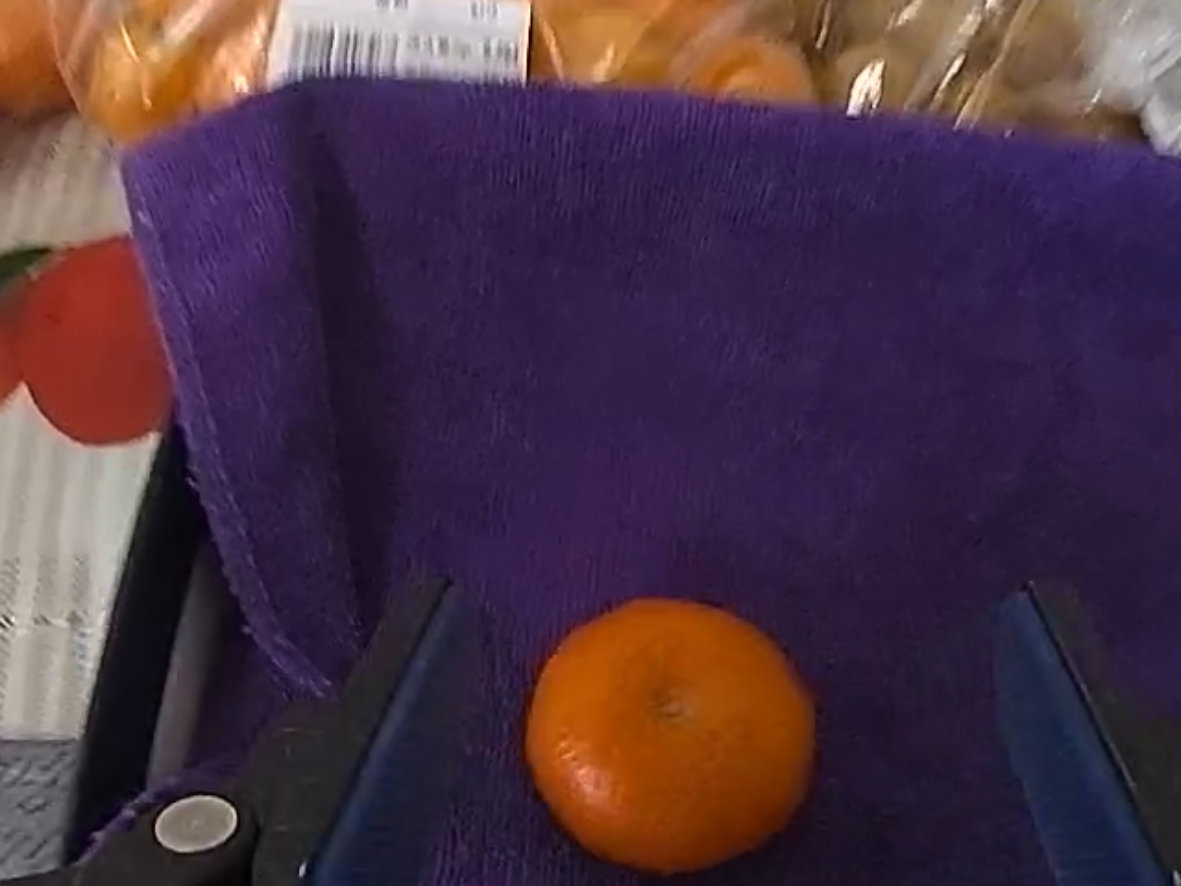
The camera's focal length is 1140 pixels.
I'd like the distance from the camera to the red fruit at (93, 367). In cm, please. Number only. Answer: 20.1
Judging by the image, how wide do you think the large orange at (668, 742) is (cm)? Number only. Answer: 4.0
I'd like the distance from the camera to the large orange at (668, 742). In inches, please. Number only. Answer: 5.6
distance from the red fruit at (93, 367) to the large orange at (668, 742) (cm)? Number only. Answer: 14.1
